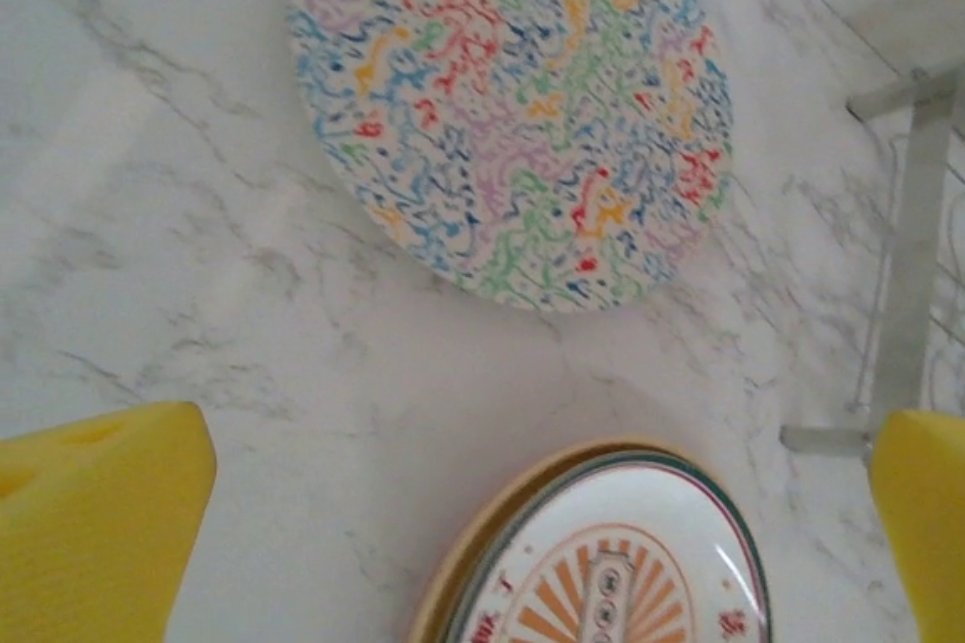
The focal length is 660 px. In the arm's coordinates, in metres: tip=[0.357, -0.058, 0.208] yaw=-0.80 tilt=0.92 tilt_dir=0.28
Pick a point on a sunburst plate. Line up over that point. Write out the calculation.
Sunburst plate: at (613, 559)
Going straight down, the gripper lands at: (278, 419)
Error right in the image ~ 0.151 m
Error up in the image ~ -0.061 m
Image right, in the arm's axes = (cos(yaw), sin(yaw)) = (cos(-0.80), sin(-0.80)) = (0.697, -0.717)
Image up, in the arm's axes = (-sin(yaw), cos(yaw)) = (0.717, 0.697)
Move = error right * image right + error up * image up = 0.151 * (0.697, -0.717) + (-0.061) * (0.717, 0.697) = (0.062, -0.151) m
Target = tip + move = (0.357, -0.058) + (0.062, -0.151) = (0.419, -0.209) m
Distance to move = sqrt(0.062**2 + (-0.151)**2) = 0.163 m
Lined up to begin with (within 0.02 m)? 0.163 >= 0.02, so no
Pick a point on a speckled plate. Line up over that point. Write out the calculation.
Speckled plate: at (512, 73)
Going straight down, the gripper lands at: (278, 419)
Error right in the image ~ 0.089 m
Error up in the image ~ 0.168 m
Image right, in the arm's axes = (cos(yaw), sin(yaw)) = (cos(-0.80), sin(-0.80)) = (0.697, -0.717)
Image up, in the arm's axes = (-sin(yaw), cos(yaw)) = (0.717, 0.697)
Move = error right * image right + error up * image up = 0.089 * (0.697, -0.717) + 0.168 * (0.717, 0.697) = (0.182, 0.053) m
Target = tip + move = (0.357, -0.058) + (0.182, 0.053) = (0.539, -0.005) m
Distance to move = sqrt(0.182**2 + 0.053**2) = 0.190 m
Lined up to begin with (within 0.02 m)? 0.190 >= 0.02, so no
